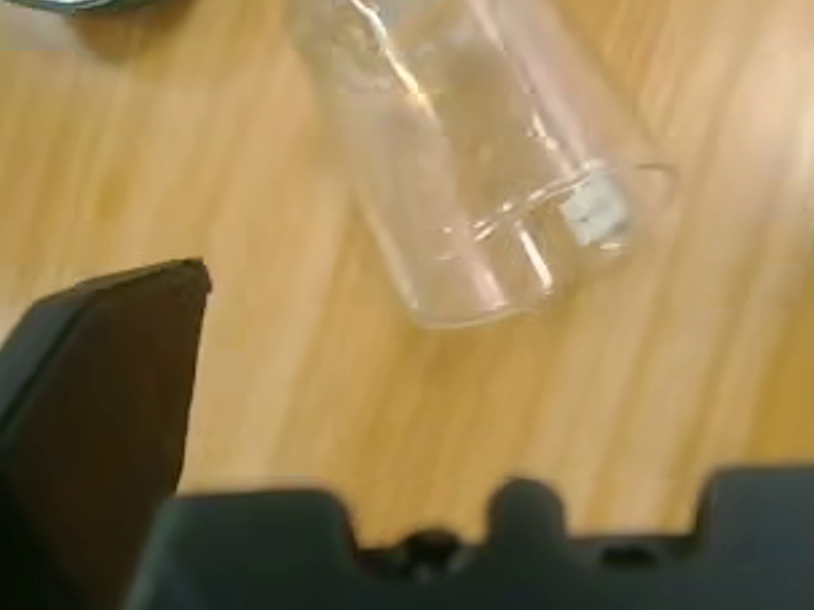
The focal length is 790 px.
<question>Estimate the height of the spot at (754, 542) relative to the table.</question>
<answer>16.0 cm.</answer>
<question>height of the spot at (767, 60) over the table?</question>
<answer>0.0 cm.</answer>
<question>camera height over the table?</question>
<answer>21.7 cm.</answer>
